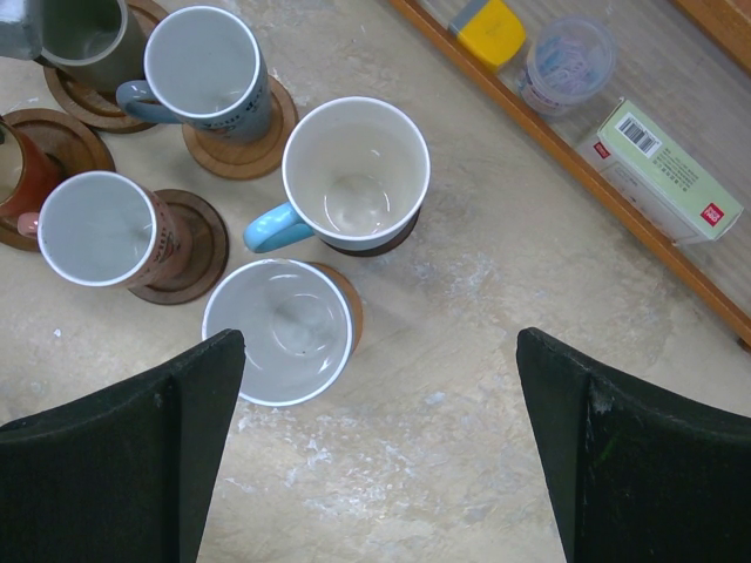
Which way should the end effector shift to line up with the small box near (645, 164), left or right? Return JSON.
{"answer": "right"}
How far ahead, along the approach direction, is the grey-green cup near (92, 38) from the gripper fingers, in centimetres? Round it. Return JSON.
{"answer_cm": 28}
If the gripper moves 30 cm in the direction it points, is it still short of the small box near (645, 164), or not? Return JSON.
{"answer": false}
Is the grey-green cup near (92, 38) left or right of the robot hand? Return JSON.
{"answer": "left"}
